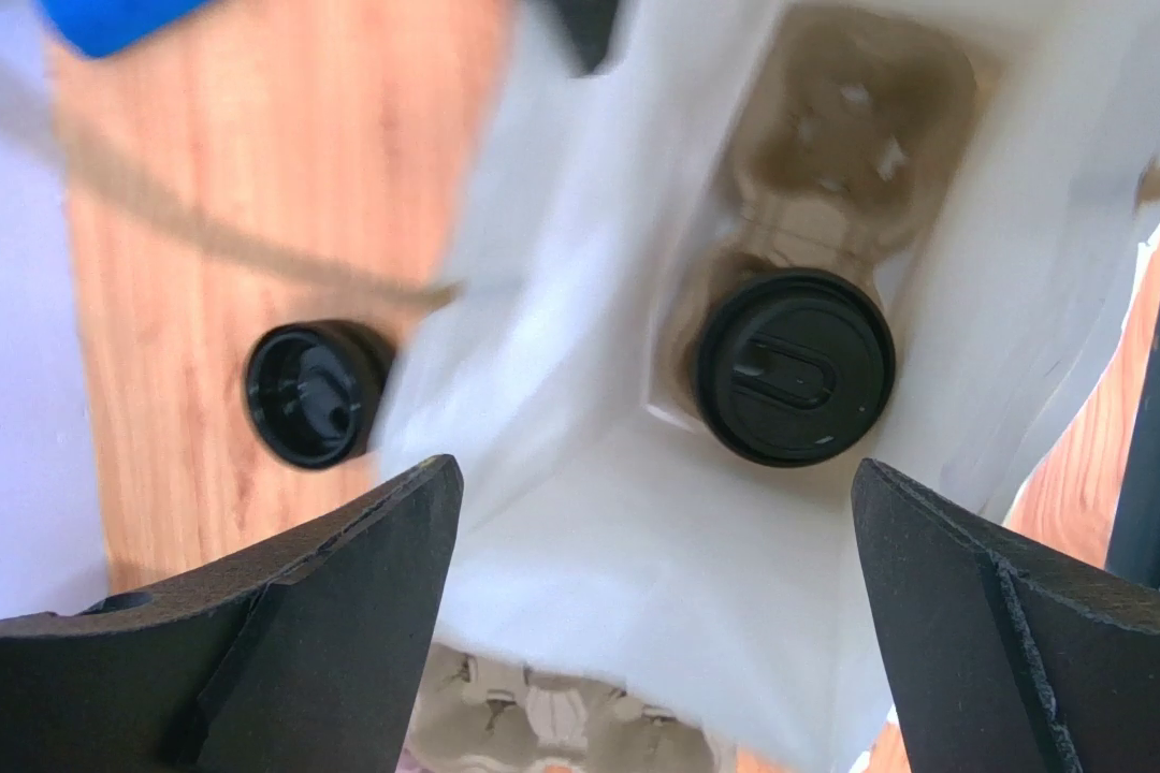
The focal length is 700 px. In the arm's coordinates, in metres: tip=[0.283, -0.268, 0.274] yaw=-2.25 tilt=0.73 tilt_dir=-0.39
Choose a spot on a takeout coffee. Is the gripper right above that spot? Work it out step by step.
Takeout coffee: at (794, 367)
Spot straight below the gripper: (747, 377)
Error right in the image ≈ 0.019 m
Error up in the image ≈ 0.005 m
Image right, in the arm's axes = (cos(yaw), sin(yaw)) = (cos(-2.25), sin(-2.25)) = (-0.628, -0.778)
Image up, in the arm's axes = (-sin(yaw), cos(yaw)) = (0.778, -0.628)
Move = error right * image right + error up * image up = 0.019 * (-0.628, -0.778) + 0.005 * (0.778, -0.628) = (-0.008, -0.018) m
Target = tip + move = (0.283, -0.268) + (-0.008, -0.018) = (0.275, -0.286) m
Length of the move = sqrt((-0.008)^2 + (-0.018)^2) = 0.01970 m
Lined up (within 0.02 m)? 0.01970 < 0.02, so yes
